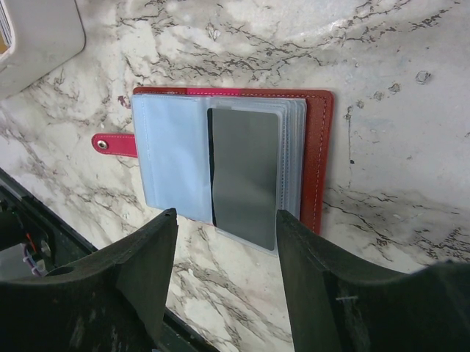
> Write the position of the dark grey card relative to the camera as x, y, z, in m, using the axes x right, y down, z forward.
(0.004, -0.024, 0.171)
